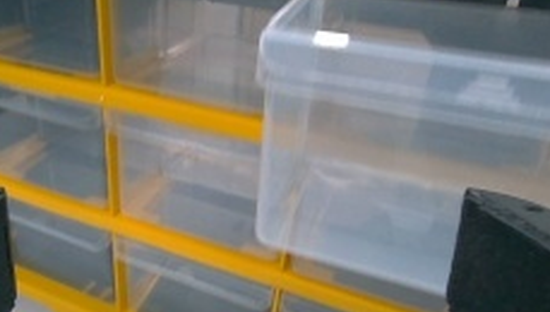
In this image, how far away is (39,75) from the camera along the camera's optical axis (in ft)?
1.022

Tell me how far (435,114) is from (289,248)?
7.6 centimetres

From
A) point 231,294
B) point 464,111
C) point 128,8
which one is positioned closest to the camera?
point 464,111

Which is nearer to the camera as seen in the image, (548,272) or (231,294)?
(548,272)

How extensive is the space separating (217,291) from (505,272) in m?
0.261

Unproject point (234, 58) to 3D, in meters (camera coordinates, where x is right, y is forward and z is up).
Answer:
(-0.022, 0.271, 0.050)

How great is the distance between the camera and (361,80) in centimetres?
13.9

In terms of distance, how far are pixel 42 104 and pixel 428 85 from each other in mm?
259

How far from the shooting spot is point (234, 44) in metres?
0.267

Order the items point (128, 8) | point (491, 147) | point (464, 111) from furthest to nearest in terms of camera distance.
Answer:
1. point (128, 8)
2. point (491, 147)
3. point (464, 111)

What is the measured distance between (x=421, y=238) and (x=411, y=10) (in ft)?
0.277

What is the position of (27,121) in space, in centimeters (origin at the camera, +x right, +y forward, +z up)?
(-16.9, 33.7, 2.5)

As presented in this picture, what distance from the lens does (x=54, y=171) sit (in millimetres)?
350

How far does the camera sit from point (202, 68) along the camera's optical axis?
0.280m

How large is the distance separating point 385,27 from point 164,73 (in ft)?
0.425

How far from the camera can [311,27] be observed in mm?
201

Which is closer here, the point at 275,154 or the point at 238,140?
the point at 275,154

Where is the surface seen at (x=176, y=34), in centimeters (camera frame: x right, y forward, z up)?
(-5.3, 27.5, 6.4)

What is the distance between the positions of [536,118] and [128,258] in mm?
281

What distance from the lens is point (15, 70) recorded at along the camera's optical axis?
316mm

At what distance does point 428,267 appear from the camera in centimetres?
17.8

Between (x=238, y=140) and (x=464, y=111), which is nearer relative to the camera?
(x=464, y=111)

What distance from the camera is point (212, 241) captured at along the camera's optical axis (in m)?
0.330
